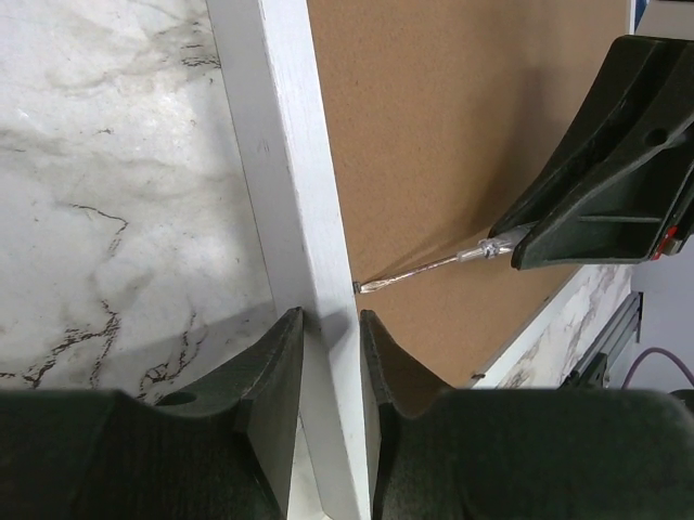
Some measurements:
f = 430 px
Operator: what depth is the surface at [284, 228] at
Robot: 14.0 centimeters from the camera.
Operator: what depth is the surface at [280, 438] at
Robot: 10.2 centimeters from the camera.
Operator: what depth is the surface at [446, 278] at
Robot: 21.8 centimeters from the camera.
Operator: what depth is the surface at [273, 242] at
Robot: 14.7 centimeters from the camera.
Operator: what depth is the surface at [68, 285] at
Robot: 11.1 centimeters from the camera.
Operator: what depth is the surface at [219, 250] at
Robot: 14.2 centimeters from the camera.
